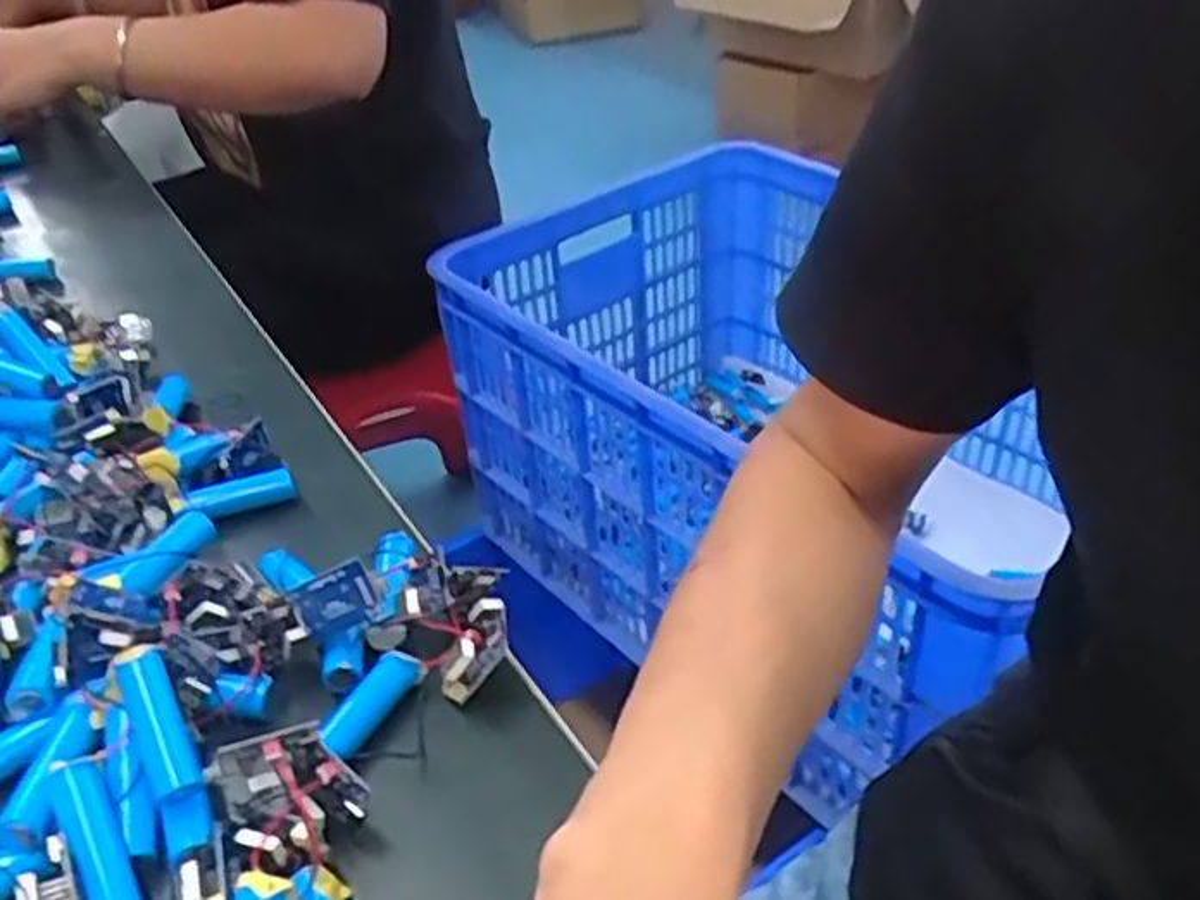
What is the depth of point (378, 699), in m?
0.332
